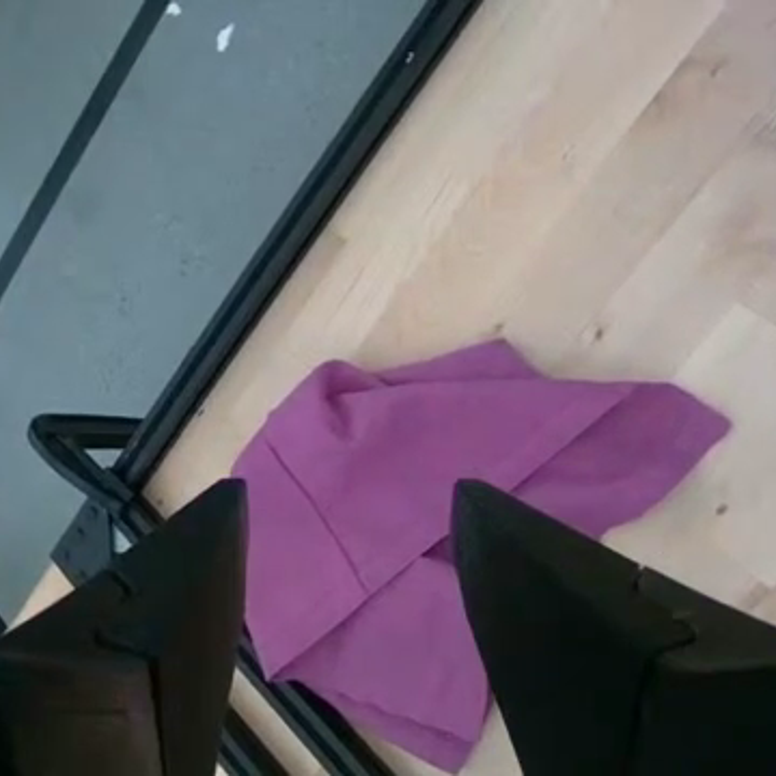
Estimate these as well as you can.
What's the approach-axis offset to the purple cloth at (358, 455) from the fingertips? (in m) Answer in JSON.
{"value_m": 0.245}
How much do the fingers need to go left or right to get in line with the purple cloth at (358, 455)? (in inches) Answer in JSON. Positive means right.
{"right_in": 1.0}
